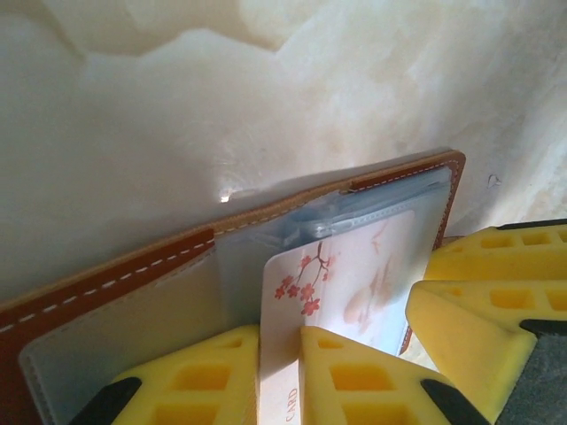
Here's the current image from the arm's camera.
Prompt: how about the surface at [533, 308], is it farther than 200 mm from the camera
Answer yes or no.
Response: no

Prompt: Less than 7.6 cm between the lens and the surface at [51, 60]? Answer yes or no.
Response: yes

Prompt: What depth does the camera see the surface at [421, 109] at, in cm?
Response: The camera is 10.4 cm from the surface at [421, 109].

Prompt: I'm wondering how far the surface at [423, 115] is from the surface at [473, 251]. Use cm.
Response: That's roughly 5.4 cm.

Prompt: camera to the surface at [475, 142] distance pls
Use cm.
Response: Its depth is about 13.3 cm.

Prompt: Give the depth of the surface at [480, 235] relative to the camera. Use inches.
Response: 5.3 in, roughly.

